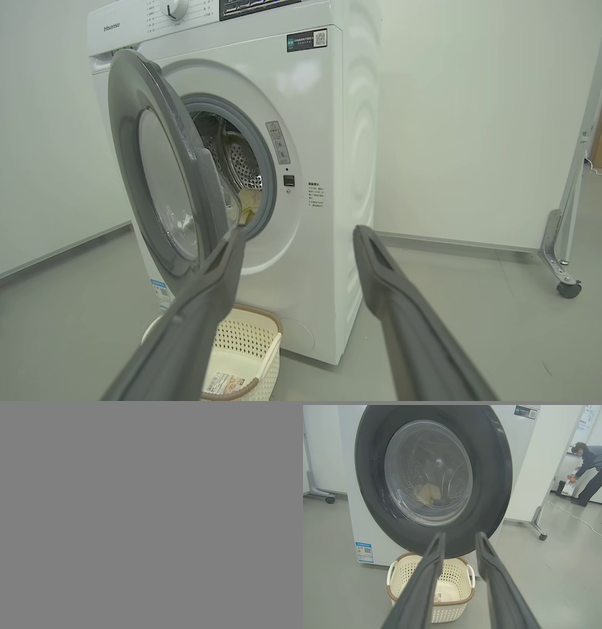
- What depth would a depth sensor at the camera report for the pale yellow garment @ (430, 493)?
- 55.0 centimeters
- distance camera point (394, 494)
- 53.1 centimeters
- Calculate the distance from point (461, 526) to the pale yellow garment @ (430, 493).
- 20.0 centimeters
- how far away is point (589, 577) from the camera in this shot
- 84.9 centimeters
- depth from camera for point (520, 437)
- 43.5 centimeters
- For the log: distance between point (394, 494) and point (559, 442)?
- 119.3 centimeters
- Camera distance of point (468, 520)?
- 40.2 centimeters
